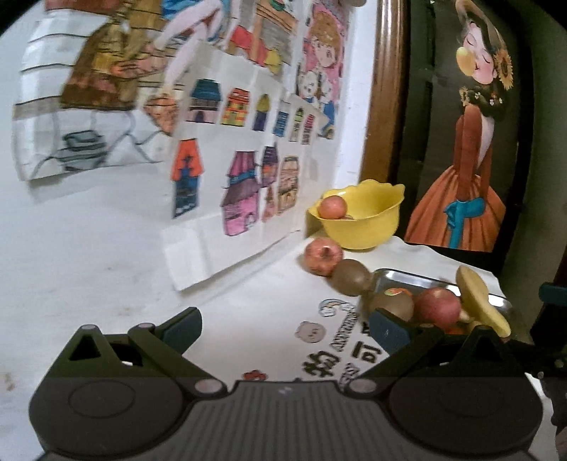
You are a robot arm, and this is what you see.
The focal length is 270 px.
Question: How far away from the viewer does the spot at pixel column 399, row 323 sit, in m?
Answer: roughly 0.109 m

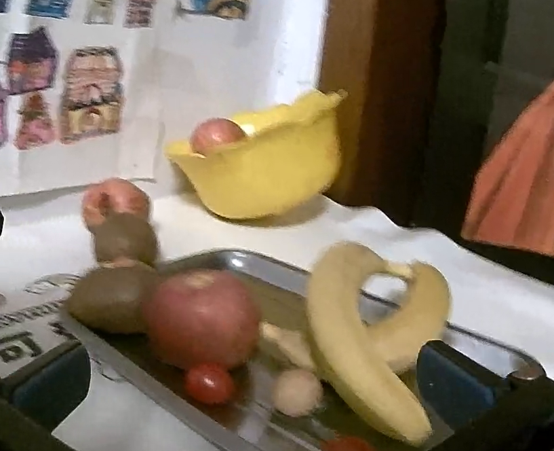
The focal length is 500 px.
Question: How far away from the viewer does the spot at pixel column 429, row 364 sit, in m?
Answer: roughly 0.123 m

